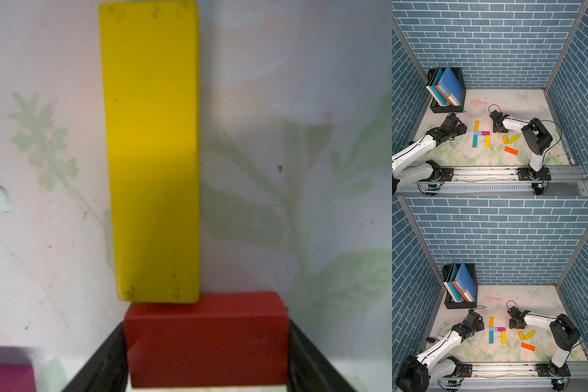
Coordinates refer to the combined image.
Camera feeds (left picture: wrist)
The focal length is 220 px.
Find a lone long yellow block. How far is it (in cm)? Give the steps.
Location: (153, 153)
Edges: (107, 154), (198, 150)
Span in pixels = √((198 − 107)² + (154 − 150)²) = 91 px
Actual span ≈ 3.0 cm
Distance from the camera = focal length × actual span ÷ span in pixels = 220 × 3.0 ÷ 91 = 7.3 cm
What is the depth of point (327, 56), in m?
0.08
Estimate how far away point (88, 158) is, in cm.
8.7
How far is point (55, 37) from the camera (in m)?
0.08
